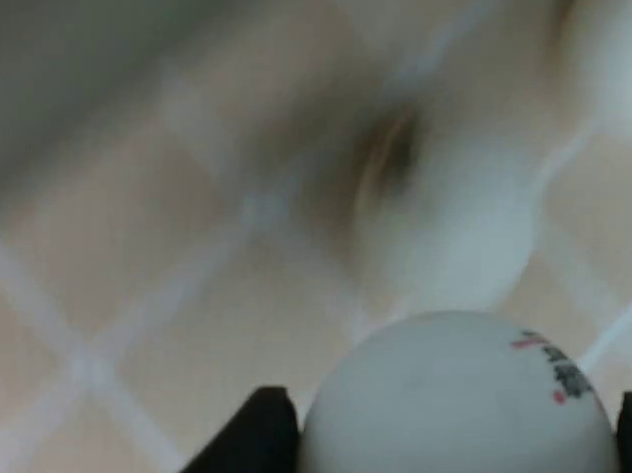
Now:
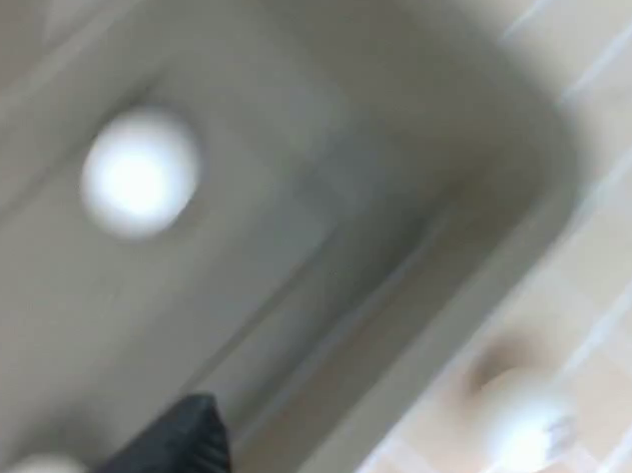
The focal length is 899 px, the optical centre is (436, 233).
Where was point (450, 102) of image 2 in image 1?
out of view
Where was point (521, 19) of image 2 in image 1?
out of view
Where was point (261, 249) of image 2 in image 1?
out of view
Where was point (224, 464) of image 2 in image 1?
on the gripper
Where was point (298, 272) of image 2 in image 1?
out of view
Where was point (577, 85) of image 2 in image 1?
out of view
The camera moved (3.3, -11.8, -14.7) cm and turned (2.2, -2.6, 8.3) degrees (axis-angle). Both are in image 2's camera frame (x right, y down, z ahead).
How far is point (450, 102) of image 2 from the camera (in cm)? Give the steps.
In image 1: out of view, so can't triangulate
Estimated depth ≈ 33.6 cm
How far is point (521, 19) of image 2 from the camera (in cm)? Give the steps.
In image 1: out of view, so can't triangulate
Estimated depth ≈ 44.4 cm
